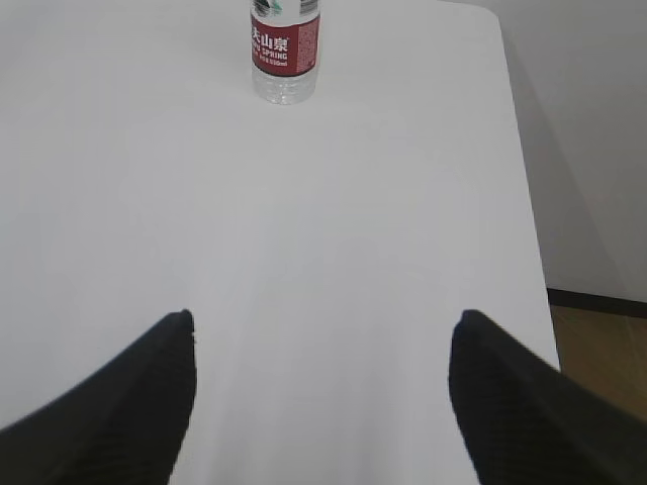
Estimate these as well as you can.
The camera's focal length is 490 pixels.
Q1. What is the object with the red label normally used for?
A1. Holding drinking water

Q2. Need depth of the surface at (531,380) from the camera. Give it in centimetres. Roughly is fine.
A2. Roughly 8 centimetres.

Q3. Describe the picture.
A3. Two dark gripper fingers reach in from the bottom over a mostly bare white table, with a red-labelled clear bottle partly visible at the top.

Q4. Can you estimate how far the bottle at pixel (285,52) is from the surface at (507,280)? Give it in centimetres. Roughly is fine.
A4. Roughly 27 centimetres.

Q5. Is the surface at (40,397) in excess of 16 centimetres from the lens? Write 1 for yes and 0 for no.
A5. 1

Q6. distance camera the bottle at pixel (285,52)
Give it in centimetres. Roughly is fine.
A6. Roughly 44 centimetres.

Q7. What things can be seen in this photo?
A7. A clear bottle with a red label, a white tabletop, a pale wall with a dark baseboard, a bit of brown floor, and two dark gripper fingers.

